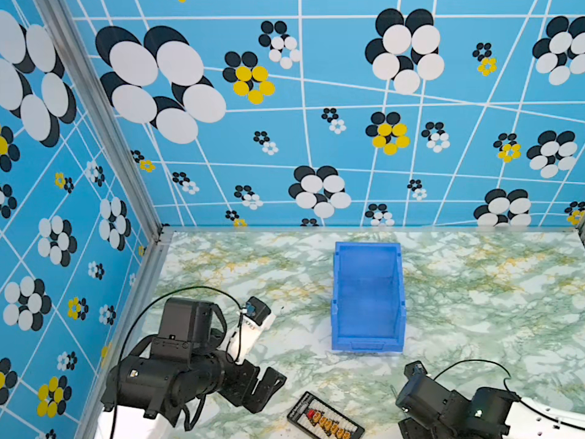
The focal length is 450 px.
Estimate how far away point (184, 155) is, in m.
1.089
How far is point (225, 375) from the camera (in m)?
0.626
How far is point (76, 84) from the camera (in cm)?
91.1
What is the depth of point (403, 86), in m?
0.958
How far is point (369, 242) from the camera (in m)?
1.214
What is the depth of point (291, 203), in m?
1.210
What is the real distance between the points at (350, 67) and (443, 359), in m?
0.649
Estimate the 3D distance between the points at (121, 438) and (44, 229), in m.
0.555
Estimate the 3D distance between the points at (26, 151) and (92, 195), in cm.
22.7
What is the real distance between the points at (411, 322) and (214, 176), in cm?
60.8
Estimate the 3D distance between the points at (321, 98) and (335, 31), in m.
0.143
